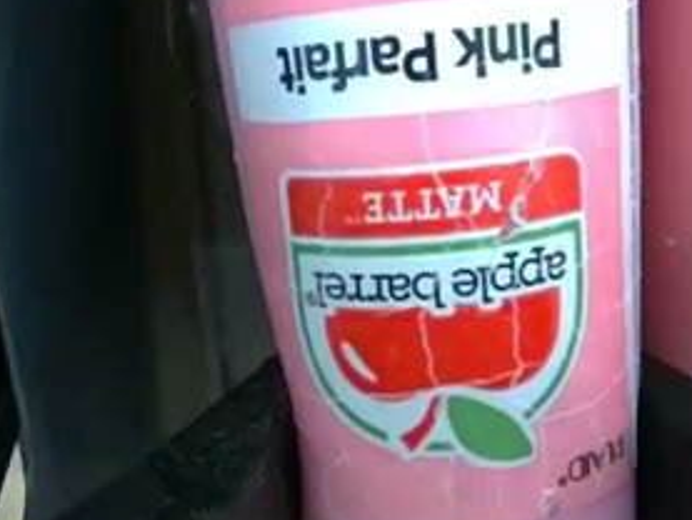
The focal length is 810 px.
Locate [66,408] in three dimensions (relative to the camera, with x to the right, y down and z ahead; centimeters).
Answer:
(-3.9, 2.1, 11.4)

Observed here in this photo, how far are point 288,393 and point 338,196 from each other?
28 millimetres

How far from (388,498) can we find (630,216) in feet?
0.119

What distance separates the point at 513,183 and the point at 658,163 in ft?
0.093

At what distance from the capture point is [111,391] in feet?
0.390

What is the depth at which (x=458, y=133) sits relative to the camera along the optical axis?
6.8cm

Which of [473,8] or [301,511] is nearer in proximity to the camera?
[473,8]

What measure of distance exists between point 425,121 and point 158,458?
39 mm

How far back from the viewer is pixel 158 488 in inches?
2.72

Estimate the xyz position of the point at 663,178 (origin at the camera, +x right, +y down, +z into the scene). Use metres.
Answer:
(0.035, -0.009, 0.089)

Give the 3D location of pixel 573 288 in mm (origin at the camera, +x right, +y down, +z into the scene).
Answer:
(21, 3, 74)

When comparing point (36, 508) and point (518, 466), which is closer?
point (518, 466)

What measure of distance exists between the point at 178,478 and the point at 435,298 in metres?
0.027

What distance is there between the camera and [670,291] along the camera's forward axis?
0.092 meters

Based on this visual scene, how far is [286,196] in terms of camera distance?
2.98 inches

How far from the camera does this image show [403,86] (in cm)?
6.7

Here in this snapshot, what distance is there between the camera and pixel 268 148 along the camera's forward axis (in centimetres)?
7.6

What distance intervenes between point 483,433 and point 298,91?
0.118 ft

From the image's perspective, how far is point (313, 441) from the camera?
0.276ft

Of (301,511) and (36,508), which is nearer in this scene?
(301,511)

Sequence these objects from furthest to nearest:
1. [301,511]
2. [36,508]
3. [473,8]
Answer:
[36,508], [301,511], [473,8]

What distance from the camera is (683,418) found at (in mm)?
82

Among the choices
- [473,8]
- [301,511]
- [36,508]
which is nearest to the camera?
[473,8]
